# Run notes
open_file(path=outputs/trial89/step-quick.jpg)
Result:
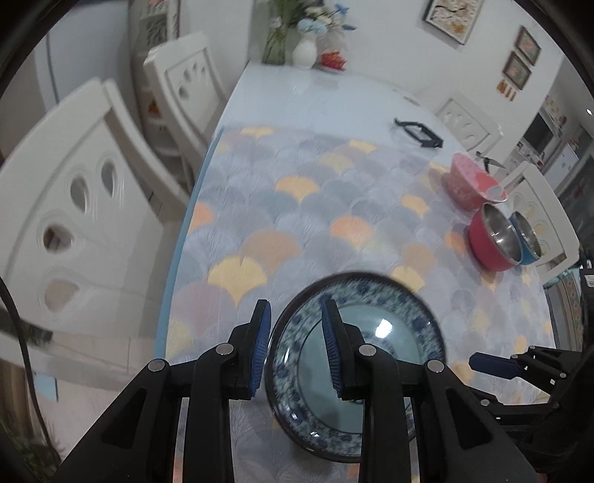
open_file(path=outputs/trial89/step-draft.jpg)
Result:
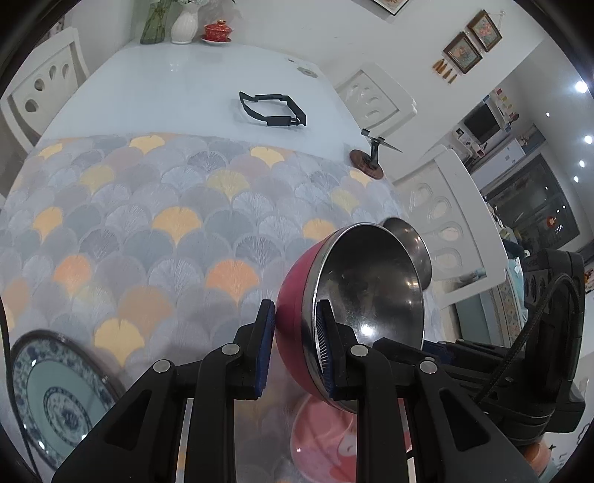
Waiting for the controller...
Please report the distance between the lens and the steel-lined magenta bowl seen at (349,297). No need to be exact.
around 7 inches
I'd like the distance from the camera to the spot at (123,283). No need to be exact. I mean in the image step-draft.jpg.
around 7 inches
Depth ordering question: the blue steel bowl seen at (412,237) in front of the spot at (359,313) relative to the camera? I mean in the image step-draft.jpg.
no
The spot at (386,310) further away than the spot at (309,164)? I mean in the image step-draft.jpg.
no
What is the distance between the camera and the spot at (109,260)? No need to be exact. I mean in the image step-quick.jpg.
around 9 inches
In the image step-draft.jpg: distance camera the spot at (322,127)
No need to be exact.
around 19 inches
